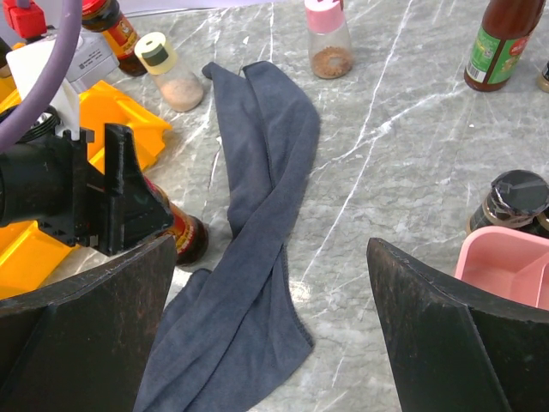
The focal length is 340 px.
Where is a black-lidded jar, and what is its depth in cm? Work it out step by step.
Location: (517, 197)
Edge pixels: (505, 172), (509, 227)
Size in pixels = √((509 − 505)² + (227 − 172)²) = 55 px
True size ≈ 4.7 cm
Depth = focal length × true size / size in pixels = 340 × 4.7 / 55 = 29.1 cm
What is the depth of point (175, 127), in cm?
52.7
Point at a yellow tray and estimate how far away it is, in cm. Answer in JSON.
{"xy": [31, 255], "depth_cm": 42.5}
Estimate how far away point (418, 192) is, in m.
0.395
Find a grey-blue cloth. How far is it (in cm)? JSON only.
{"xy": [233, 339], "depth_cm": 36.6}
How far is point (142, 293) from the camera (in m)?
0.118
